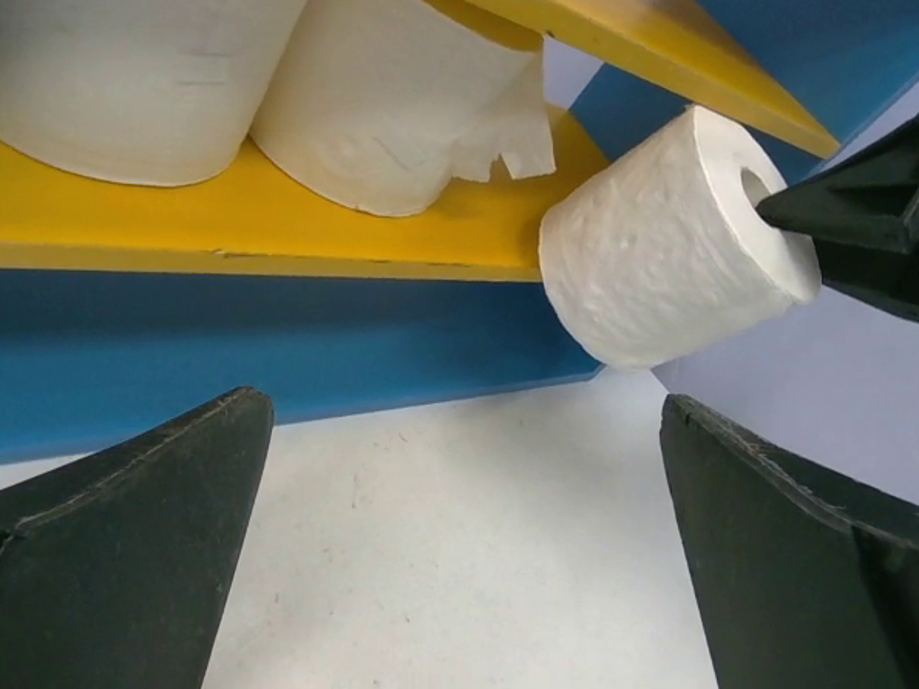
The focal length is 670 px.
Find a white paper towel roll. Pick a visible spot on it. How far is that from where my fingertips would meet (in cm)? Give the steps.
Where the fingertips would meet: at (461, 404), depth ≈ 14.9 cm
White paper towel roll: at (672, 269), depth ≈ 30.6 cm
Forward = object depth - fingertip depth = 30.6 - 14.9 = 15.7 cm
Right of the fingertips ≈ 9.1 cm
Down from the fingertips ≈ -4.4 cm
Distance = sqrt(forward^2 + right^2 + down^2) = sqrt(15.7^2 + 9.1^2 + (-4.4)^2) = 18.7 cm
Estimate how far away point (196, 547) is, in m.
0.11
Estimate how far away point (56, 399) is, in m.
0.32
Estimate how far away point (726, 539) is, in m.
0.11
